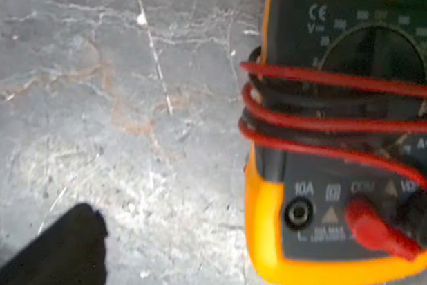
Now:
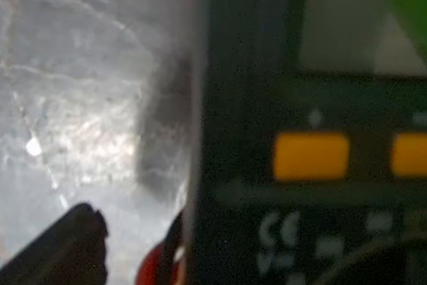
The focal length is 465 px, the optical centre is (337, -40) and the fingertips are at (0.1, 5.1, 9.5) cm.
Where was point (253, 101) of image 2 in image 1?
out of view
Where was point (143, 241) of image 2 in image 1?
[200, 84]
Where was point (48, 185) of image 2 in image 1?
[147, 44]
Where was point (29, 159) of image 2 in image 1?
[138, 26]
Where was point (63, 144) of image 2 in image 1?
[160, 18]
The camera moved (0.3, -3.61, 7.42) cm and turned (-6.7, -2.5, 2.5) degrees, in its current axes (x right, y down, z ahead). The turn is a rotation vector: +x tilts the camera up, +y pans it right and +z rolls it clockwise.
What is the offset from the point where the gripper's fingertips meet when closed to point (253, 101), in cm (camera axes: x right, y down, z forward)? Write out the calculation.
Match in image 1: out of view, so can't triangulate
Depth ≈ 6.5 cm
Right of the camera ≈ -1.2 cm
Down from the camera ≈ 1.8 cm
From the fingertips = (right, down, depth) - fingertips = (-1.2, 1.8, 6.5) - (0.1, 5.1, 9.5) = (-1.3, -3.3, -3.0) cm
Is that point where the fingertips would close? no
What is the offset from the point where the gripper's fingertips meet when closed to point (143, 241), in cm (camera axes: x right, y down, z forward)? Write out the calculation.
Match in image 1: (200, 84)
Lens distortion: small
With the camera's turn undone = (200, 84) rotated by (6.7, 2.5, -2.5) degrees = (229, 31)
Shift in y = 31 - 241 = -210 px
Pixels from centre = 31 - (-40) = 71 px
Depth = (focal length * move down - pixels from centre * move ahead) / shift = (465 * (-3.61) - 71 * 7.42) / (-210) = (-1678.65 - 526.82) / (-210) = -2205.47 / (-210) = 10.5 cm
Right of the camera ≈ -4.4 cm
Down from the camera ≈ 5.9 cm
From the fingertips = (right, down, depth) - fingertips = (-4.4, 5.9, 10.5) - (0.1, 5.1, 9.5) = (-4.5, 0.8, 1.0) cm
Is that point where the fingertips would close? maybe
